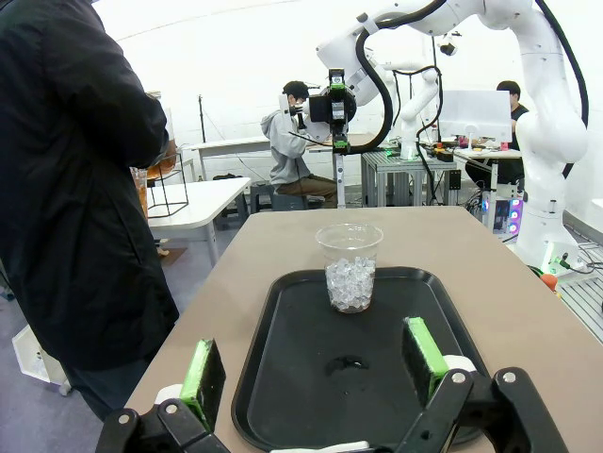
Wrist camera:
**Please tell me whether the spot at pixel <254, 39> or the spot at pixel <94, 95> is farther from the camera.**
spot at pixel <254, 39>

**how much farther is the spot at pixel <248, 345> compared to the spot at pixel <351, 389>
In metres, please. Digits only.**
0.076

**Depth estimate for the spot at pixel <101, 92>, please. In metres, please. Digits only.**
0.354

**What's the camera depth reading for the spot at pixel <206, 261> (metres)? Digits only.**
2.865

**How far does the camera sit from the spot at pixel <170, 270> (metres)? Digits only.**
2.727

**distance from the spot at pixel <170, 270> to the spot at pixel <248, 345> (metres)? Digits only.**
2.564

